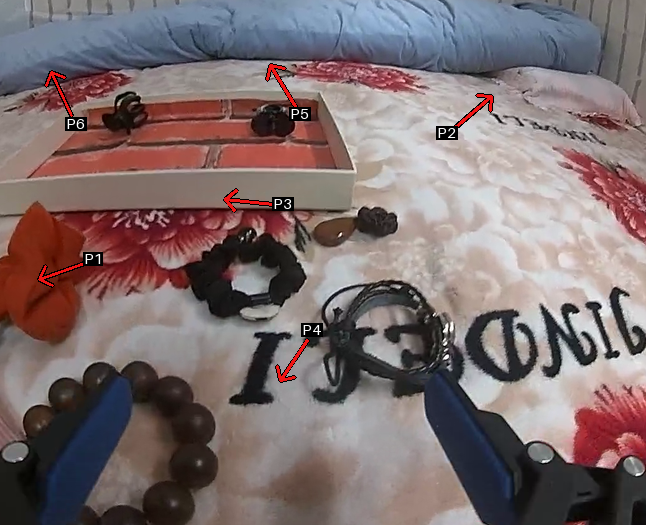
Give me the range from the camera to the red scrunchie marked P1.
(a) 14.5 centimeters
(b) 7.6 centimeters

a

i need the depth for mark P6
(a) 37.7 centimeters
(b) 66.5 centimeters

b

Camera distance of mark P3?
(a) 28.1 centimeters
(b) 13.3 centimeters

a

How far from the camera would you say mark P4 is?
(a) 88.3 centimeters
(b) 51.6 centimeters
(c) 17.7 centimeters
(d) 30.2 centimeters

c

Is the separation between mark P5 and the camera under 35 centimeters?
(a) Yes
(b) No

b

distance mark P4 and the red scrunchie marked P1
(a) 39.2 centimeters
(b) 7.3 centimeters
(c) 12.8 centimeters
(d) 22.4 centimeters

c

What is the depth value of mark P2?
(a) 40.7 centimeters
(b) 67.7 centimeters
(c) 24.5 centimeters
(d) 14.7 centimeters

b

